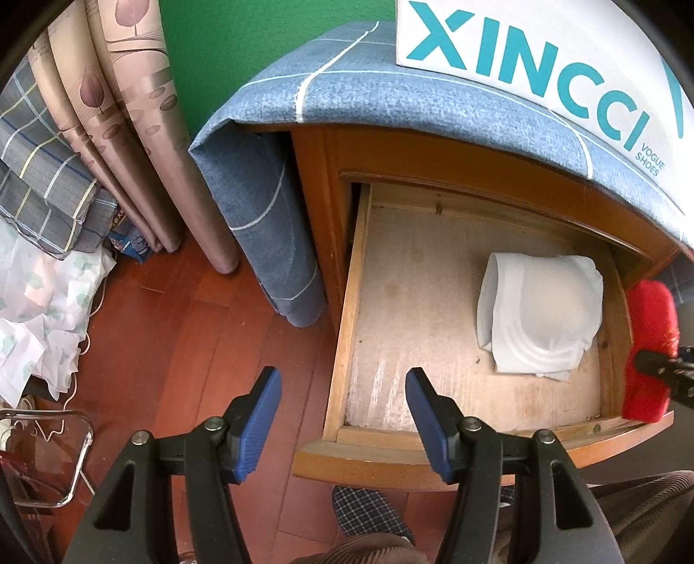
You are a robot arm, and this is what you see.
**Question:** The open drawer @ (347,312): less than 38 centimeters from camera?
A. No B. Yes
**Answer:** B

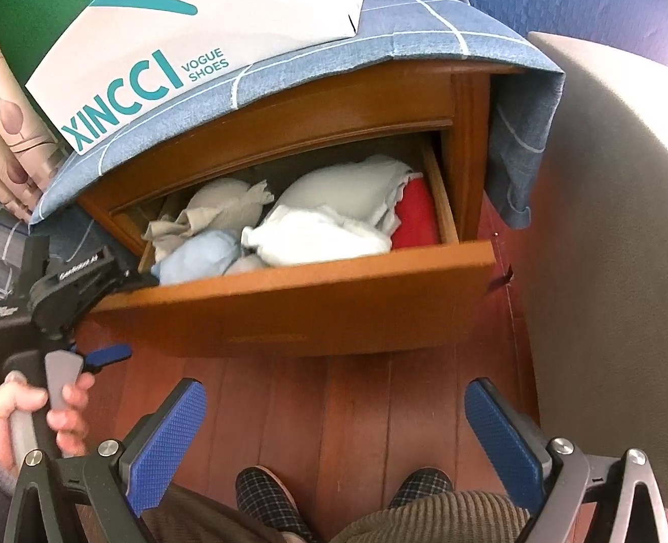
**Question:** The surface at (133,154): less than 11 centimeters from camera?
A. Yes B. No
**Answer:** B

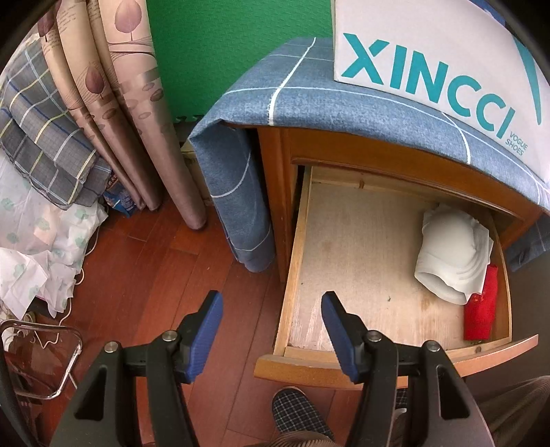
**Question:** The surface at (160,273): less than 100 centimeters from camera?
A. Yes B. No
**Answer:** A

